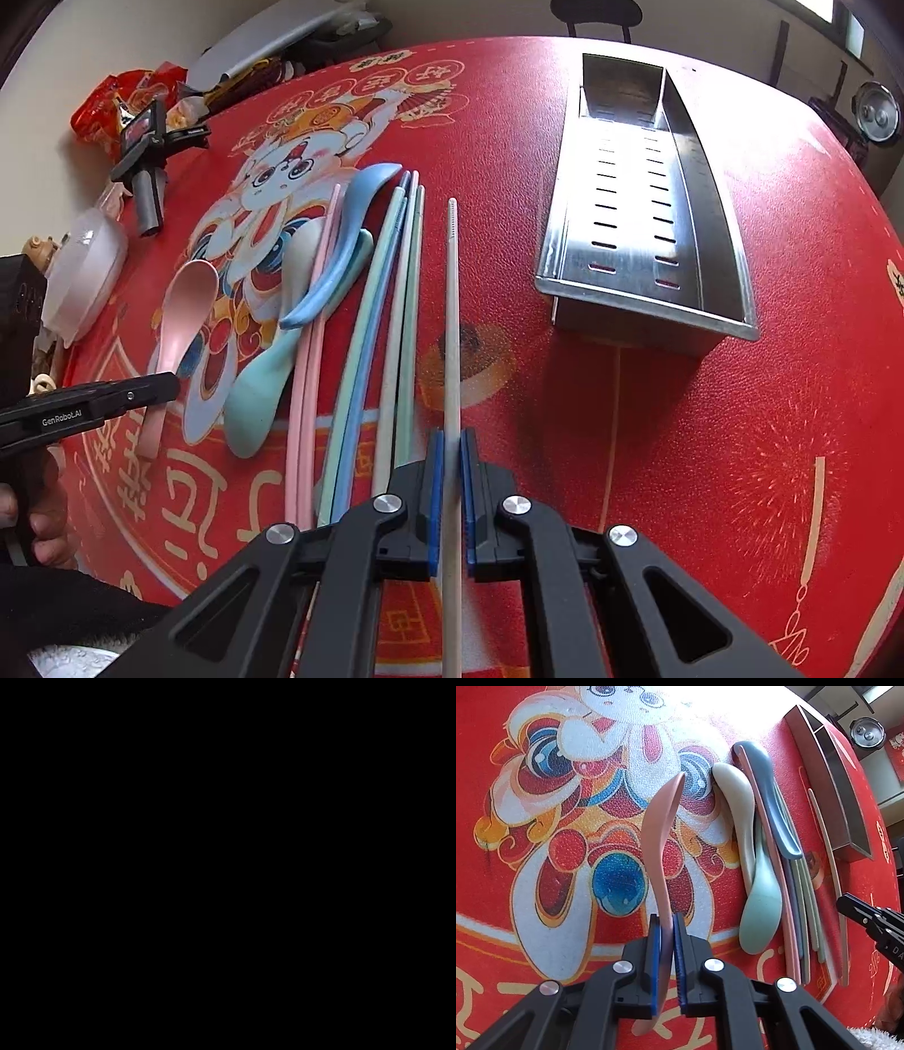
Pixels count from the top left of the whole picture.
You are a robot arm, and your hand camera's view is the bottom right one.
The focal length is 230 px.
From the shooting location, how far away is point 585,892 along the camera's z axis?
13.0cm

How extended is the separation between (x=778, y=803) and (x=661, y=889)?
16.4cm

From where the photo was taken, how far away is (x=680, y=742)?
195 mm

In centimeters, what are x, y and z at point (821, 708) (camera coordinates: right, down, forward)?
(101.1, -108.6, 111.2)

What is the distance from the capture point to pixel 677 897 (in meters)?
0.155

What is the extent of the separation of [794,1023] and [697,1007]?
0.107 ft

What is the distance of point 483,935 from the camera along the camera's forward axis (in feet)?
0.312

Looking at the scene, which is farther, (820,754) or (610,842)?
(820,754)

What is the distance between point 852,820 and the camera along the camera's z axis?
29.3 cm

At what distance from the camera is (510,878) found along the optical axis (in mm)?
111

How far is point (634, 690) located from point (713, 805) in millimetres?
155

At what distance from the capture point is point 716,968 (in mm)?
78

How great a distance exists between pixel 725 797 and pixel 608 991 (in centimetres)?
16.6

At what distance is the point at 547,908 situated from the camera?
0.118 metres

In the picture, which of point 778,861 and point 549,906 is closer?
point 549,906

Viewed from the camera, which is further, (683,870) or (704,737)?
(704,737)

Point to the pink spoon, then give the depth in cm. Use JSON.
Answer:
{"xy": [661, 848], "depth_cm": 11.3}

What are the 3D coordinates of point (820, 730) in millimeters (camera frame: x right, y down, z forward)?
(285, -269, 344)
